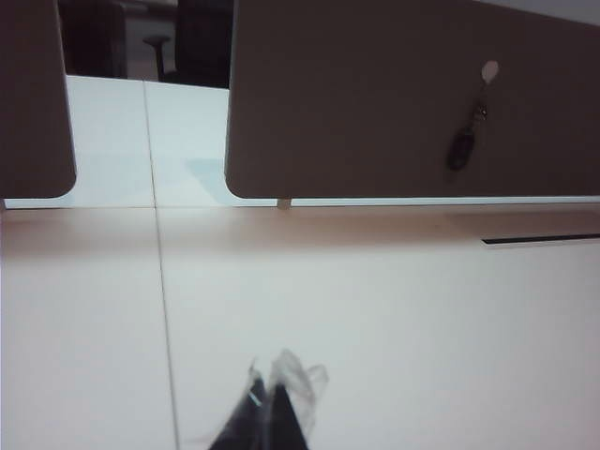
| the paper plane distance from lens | No paper plane in this image |
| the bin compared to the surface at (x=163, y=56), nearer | No bin visible |
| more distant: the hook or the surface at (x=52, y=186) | The hook |
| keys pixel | (x=461, y=148) |
